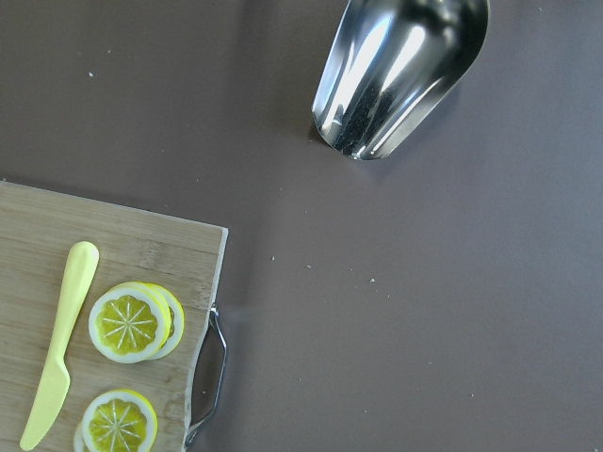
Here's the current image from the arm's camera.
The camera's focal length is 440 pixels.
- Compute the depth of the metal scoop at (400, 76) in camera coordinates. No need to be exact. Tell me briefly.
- The metal scoop at (400, 76) lies at roughly 317 mm from the camera.
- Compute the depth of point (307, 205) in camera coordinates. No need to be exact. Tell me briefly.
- Point (307, 205) lies at roughly 345 mm from the camera.
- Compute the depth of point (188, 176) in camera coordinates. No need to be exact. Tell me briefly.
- Point (188, 176) lies at roughly 347 mm from the camera.
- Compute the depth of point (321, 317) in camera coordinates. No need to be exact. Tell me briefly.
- Point (321, 317) lies at roughly 348 mm from the camera.
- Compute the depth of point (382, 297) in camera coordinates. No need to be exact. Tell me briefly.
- Point (382, 297) lies at roughly 346 mm from the camera.
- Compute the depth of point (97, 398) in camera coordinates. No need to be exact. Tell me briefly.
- Point (97, 398) lies at roughly 330 mm from the camera.
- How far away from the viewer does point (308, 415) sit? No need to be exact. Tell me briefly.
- The estimated depth of point (308, 415) from the camera is 351 mm.
